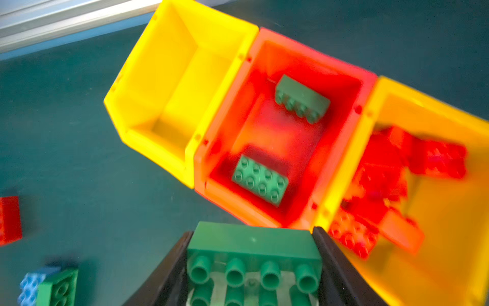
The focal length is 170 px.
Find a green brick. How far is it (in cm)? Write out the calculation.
Position in the image: (301, 100)
Edge pixels: (276, 86), (324, 114)
Size in pixels = √((324 − 276)² + (114 − 86)²) = 56 px
True size ≈ 6.4 cm
Depth = focal length × true size / size in pixels = 170 × 6.4 / 56 = 19.4 cm
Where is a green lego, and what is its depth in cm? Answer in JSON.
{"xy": [58, 286], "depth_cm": 22.1}
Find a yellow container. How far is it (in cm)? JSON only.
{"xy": [175, 78], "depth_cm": 24.9}
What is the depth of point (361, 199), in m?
0.179
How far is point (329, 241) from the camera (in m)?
0.074
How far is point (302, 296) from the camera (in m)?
0.073
